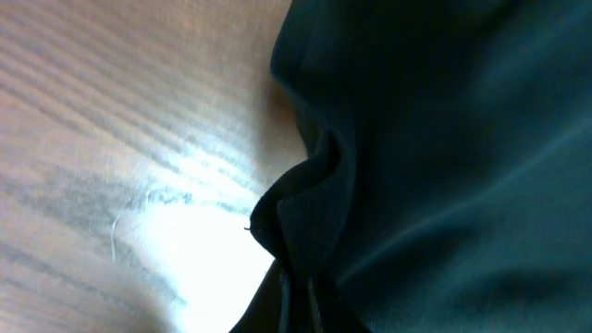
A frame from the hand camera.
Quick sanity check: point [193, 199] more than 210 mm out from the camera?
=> no
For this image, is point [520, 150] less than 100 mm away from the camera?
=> no
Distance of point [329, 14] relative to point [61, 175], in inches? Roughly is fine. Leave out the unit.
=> 6
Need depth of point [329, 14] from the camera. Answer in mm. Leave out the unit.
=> 139
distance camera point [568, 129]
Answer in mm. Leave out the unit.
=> 159
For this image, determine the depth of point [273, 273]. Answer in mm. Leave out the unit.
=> 80
